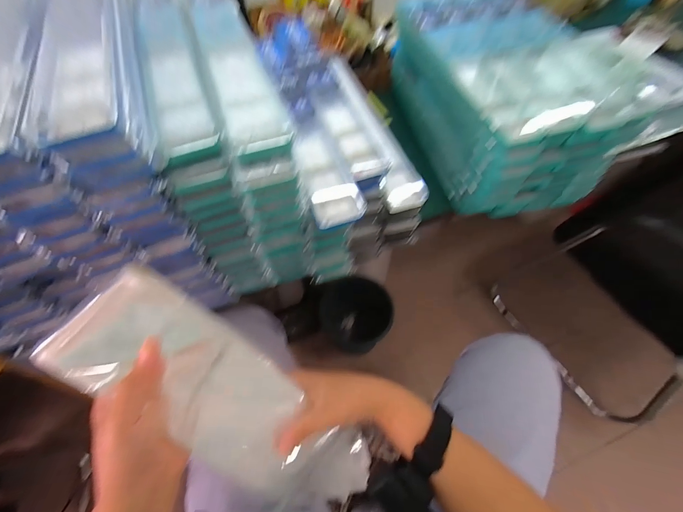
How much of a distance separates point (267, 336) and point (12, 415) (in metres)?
0.996

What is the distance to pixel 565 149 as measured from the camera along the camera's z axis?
1.383 feet

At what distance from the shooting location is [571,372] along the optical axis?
3.226ft

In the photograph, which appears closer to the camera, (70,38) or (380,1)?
(70,38)

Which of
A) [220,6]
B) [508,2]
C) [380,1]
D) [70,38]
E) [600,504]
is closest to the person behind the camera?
[70,38]

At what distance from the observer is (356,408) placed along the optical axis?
12.22 inches

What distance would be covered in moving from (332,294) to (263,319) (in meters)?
0.517

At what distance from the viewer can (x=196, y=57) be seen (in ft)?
1.132

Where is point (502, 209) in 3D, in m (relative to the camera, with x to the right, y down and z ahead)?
(0.278, -0.081, 0.508)

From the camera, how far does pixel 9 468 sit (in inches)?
34.69

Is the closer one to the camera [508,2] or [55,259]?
[55,259]

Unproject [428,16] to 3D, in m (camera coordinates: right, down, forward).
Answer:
(0.161, -0.442, 0.543)

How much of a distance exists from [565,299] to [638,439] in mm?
399

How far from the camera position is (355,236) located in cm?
43.5

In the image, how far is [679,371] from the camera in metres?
0.633

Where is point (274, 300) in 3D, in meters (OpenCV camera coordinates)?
(-0.212, 0.143, 0.939)

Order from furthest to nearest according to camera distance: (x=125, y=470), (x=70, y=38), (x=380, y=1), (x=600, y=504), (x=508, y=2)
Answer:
1. (x=600, y=504)
2. (x=380, y=1)
3. (x=508, y=2)
4. (x=70, y=38)
5. (x=125, y=470)

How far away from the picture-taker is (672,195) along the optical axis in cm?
68.8

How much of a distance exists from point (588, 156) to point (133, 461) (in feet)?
2.153

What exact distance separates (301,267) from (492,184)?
305 millimetres

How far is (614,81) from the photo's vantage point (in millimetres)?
678

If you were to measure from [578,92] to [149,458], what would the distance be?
1.007 meters
